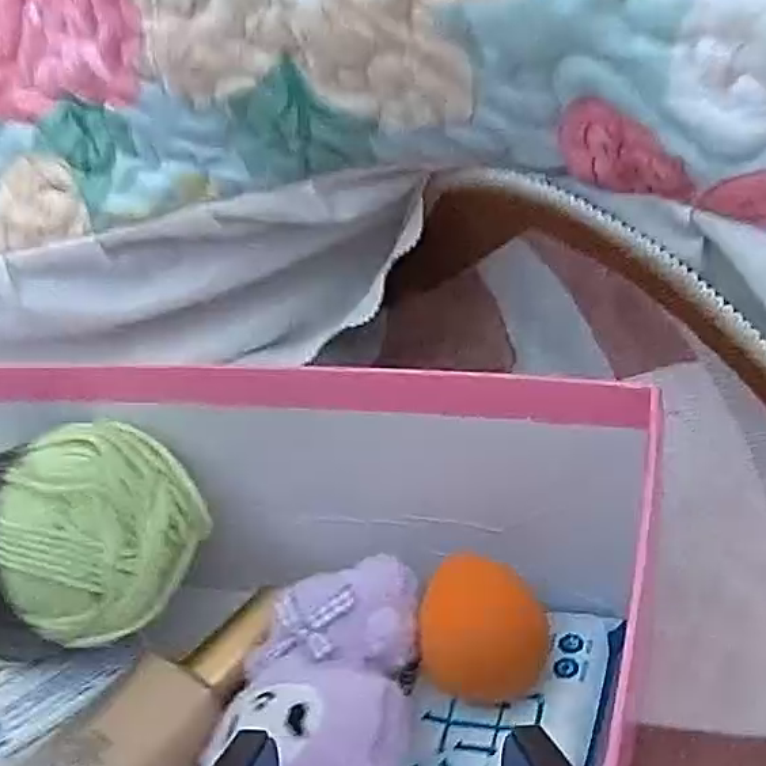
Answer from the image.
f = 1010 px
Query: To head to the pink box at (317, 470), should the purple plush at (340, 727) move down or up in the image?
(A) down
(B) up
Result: B
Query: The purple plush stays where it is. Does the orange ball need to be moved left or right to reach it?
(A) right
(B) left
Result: B
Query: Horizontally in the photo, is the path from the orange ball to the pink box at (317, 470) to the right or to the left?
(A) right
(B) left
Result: B
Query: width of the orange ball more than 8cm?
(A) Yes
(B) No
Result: B
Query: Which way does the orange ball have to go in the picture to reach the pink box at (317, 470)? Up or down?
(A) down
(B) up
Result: B
